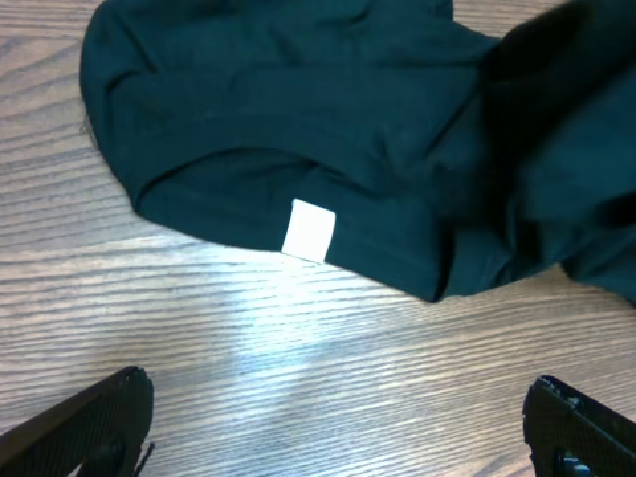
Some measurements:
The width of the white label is 2.6 cm.
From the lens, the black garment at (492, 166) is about 29.8 cm away.
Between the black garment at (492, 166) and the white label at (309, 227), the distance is 13.6 cm.
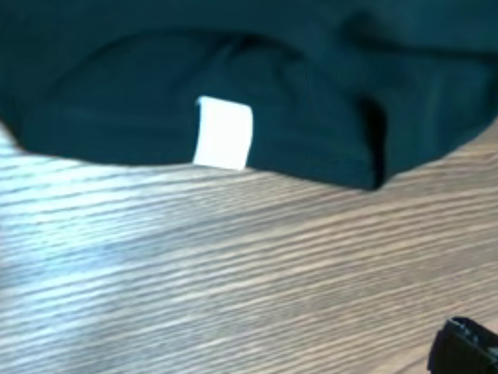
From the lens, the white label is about 29.2 cm away.
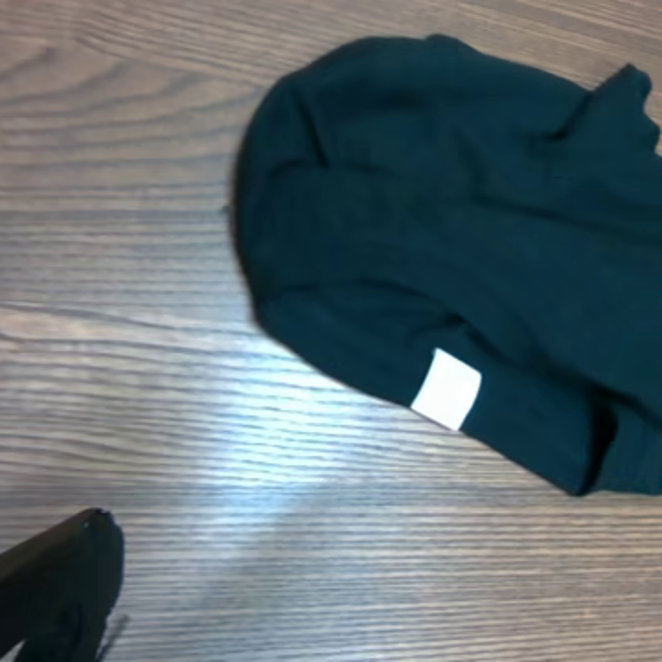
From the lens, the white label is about 29.8 cm away.
